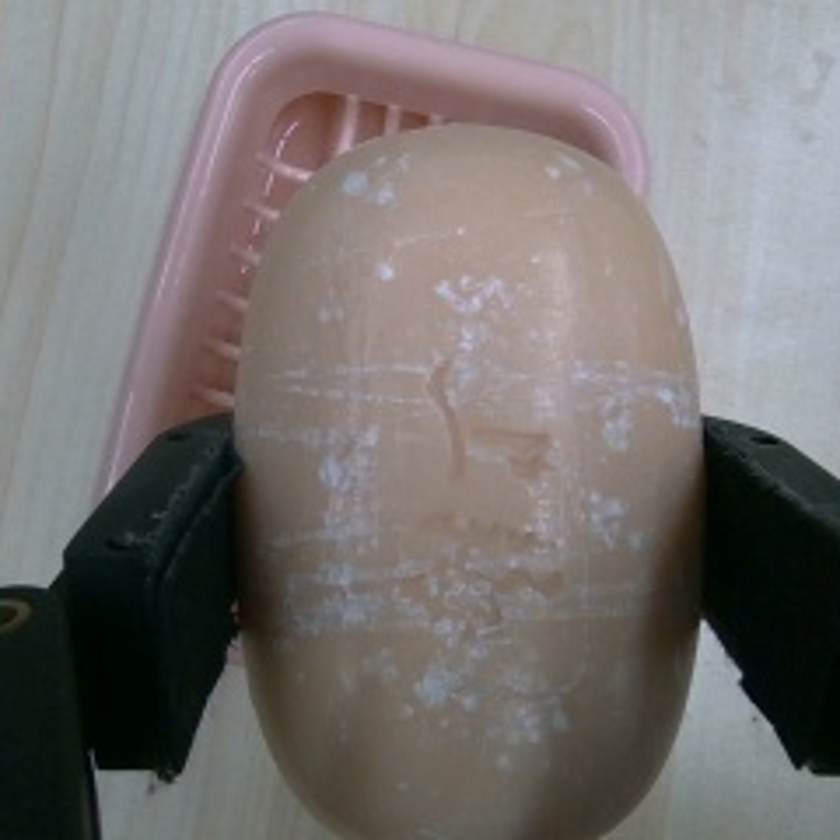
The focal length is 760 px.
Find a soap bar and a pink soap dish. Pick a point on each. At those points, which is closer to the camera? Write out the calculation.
Soap bar: at (470, 498), depth ≈ 7.5 cm
Pink soap dish: at (327, 82), depth ≈ 14.8 cm
Compare the depths: 7.5 < 14.8
Closer to the camera: soap bar
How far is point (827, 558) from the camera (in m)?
0.070
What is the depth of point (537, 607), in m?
0.076
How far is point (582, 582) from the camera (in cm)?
7.7
